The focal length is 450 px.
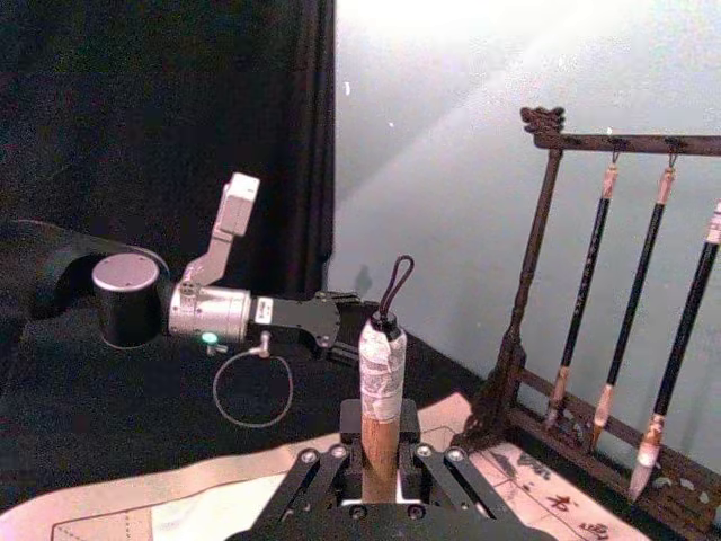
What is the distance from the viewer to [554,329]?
57.2 cm

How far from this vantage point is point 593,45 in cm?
50.6

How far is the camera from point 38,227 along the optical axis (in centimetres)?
44.7

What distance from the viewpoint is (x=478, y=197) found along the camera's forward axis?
2.208ft

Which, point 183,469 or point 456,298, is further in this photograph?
point 456,298

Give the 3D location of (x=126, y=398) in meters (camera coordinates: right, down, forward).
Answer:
(-0.277, 0.153, 0.527)

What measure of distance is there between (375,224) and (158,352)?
1.571 feet

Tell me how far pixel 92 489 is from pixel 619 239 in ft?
1.913

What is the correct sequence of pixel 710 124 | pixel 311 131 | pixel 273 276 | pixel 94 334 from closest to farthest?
pixel 710 124
pixel 94 334
pixel 311 131
pixel 273 276

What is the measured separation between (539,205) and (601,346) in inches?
8.11

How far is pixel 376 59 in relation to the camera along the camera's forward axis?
883 millimetres

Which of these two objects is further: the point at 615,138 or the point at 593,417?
the point at 593,417

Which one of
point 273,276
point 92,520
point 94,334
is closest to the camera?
point 92,520

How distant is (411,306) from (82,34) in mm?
787

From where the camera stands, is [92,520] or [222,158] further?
[222,158]

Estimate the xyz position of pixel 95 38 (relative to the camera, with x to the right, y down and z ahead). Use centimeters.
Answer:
(-49.0, -43.3, 81.9)

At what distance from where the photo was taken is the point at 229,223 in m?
0.384

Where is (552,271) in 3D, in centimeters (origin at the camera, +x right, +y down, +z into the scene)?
(25.1, 0.0, 57.1)

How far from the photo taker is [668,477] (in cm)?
34.4

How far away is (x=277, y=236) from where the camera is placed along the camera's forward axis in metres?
1.078

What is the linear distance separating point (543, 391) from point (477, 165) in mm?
367

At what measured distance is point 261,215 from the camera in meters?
1.048

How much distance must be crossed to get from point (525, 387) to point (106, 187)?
2.783 ft
